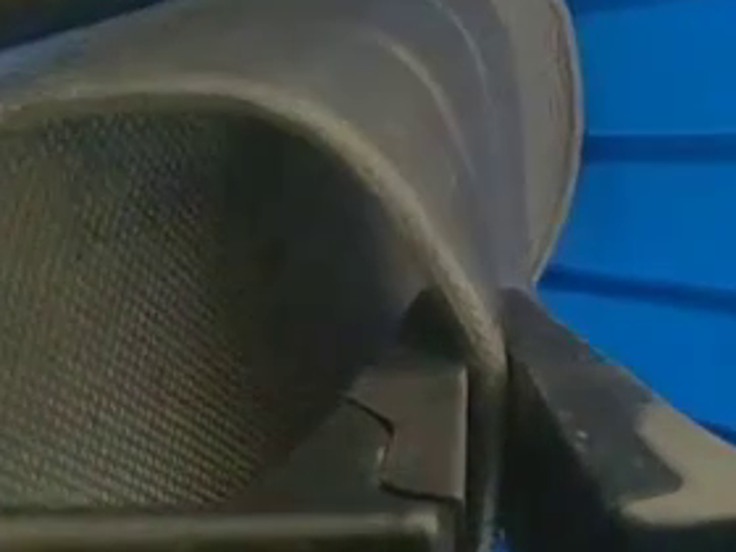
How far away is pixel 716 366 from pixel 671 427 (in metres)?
0.147

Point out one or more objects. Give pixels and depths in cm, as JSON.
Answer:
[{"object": "slide", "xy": [64, 261], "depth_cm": 13.4}]

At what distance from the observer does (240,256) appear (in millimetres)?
146

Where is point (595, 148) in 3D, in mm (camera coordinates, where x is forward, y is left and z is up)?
(209, -56, 32)

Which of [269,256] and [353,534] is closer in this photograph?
[353,534]

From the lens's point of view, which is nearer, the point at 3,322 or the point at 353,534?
the point at 353,534

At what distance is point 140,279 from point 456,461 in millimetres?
87

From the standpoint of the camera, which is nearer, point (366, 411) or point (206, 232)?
point (366, 411)

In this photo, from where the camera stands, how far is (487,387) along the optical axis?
86 mm

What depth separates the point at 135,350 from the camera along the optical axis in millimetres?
139

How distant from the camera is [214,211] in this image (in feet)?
0.475

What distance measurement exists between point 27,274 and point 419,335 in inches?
2.79

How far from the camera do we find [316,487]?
6.2 cm

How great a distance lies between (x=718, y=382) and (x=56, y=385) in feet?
0.500

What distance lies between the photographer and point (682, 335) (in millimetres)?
210

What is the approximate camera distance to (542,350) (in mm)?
87

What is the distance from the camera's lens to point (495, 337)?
9.0 cm

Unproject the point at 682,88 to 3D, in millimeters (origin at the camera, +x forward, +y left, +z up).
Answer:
(183, -69, 41)
